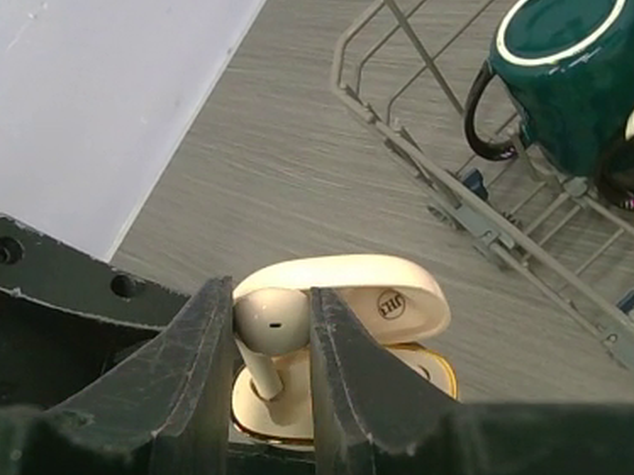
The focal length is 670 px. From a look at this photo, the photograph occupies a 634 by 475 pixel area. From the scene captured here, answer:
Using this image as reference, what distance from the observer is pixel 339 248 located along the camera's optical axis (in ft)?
1.696

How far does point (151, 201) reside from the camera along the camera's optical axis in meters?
0.667

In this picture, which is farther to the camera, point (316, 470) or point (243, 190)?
point (243, 190)

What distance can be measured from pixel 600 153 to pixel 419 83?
21.7 cm

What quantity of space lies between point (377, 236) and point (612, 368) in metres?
0.187

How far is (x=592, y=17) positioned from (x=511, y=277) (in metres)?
0.169

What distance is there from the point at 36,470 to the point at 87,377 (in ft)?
0.481

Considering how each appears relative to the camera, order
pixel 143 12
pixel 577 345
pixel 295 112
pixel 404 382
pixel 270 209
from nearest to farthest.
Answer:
pixel 404 382 → pixel 577 345 → pixel 270 209 → pixel 295 112 → pixel 143 12

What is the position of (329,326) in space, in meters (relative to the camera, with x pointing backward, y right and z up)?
(-0.118, 0.002, -0.016)

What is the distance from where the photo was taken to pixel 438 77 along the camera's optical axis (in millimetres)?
434

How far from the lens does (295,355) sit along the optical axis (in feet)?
0.504

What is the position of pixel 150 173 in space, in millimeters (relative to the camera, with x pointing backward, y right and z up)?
(-718, -183, 70)

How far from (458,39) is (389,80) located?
0.065m

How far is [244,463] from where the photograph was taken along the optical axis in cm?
15.3

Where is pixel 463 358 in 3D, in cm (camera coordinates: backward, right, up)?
(-42.8, 9.3, -7.7)

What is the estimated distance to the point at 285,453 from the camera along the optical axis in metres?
0.157

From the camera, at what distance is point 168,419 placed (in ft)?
0.260

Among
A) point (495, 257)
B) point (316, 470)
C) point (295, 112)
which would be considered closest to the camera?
point (316, 470)

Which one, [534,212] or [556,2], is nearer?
[556,2]

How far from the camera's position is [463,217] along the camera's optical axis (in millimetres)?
381

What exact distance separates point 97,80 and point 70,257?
550mm

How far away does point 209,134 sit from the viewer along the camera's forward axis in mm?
666

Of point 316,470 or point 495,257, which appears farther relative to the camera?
point 495,257
